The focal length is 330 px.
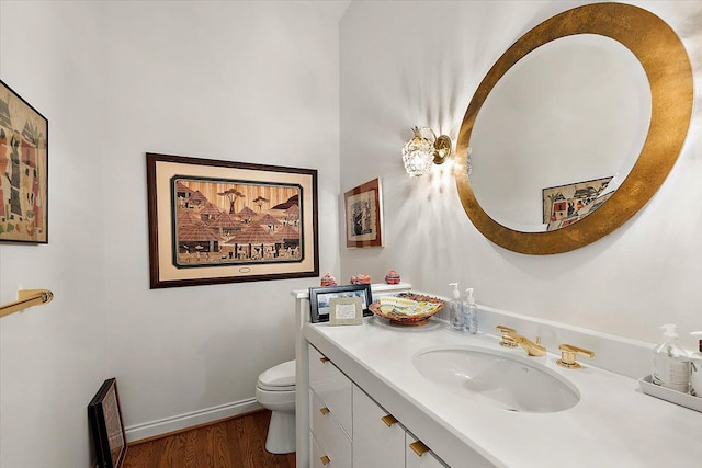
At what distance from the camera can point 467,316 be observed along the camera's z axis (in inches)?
51.6

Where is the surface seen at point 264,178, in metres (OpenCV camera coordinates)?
(-0.65, -0.42, 2.46)

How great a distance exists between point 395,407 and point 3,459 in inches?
44.4

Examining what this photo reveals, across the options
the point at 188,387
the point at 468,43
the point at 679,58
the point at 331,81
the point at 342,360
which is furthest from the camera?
the point at 331,81

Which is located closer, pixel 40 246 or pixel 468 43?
pixel 40 246

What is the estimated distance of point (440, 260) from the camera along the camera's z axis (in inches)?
63.6

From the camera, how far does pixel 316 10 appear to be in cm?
260

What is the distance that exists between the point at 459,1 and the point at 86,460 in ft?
9.25

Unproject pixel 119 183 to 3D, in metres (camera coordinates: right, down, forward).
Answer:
(-1.45, -0.32, 2.04)

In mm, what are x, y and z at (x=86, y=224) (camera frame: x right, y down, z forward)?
(-1384, -52, 1701)

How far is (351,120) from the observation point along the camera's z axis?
8.32ft

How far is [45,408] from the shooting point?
1.20 m

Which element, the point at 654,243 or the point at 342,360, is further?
the point at 342,360

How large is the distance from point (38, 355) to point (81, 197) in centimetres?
81

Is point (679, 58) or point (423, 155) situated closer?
point (679, 58)

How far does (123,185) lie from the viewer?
2.05m

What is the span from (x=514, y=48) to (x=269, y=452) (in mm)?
2389

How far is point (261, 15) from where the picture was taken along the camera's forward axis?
8.04 feet

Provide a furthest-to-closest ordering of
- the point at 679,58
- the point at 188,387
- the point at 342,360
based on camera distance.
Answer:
the point at 188,387 > the point at 342,360 > the point at 679,58

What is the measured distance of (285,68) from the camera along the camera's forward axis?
8.34 ft

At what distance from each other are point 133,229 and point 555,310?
231 cm

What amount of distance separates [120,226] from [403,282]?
179 centimetres

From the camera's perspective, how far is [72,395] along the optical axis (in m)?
1.47
